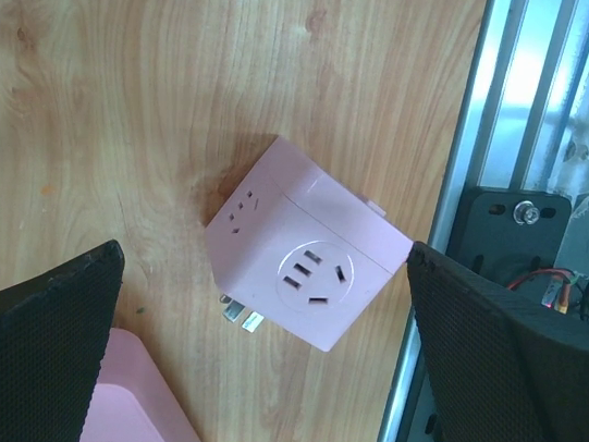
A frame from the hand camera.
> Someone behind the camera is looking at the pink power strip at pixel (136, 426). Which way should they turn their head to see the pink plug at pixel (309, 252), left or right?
Right.
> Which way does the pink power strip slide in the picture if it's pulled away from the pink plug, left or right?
Left.
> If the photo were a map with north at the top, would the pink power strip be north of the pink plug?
No.
